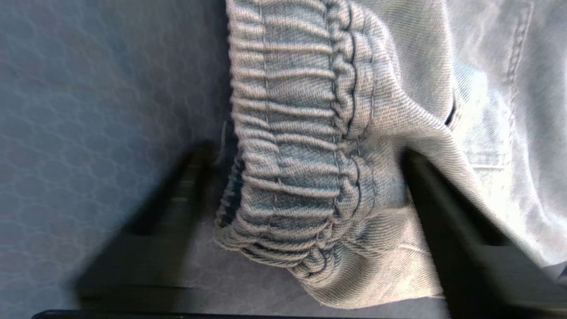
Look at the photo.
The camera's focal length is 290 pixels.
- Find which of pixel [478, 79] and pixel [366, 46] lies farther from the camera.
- Pixel [478, 79]
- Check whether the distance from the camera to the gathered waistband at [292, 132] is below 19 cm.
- Yes
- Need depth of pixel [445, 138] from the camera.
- 11.4 cm
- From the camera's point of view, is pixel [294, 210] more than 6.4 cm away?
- Yes
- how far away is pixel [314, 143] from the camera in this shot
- 10.6 cm
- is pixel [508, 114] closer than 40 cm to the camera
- Yes
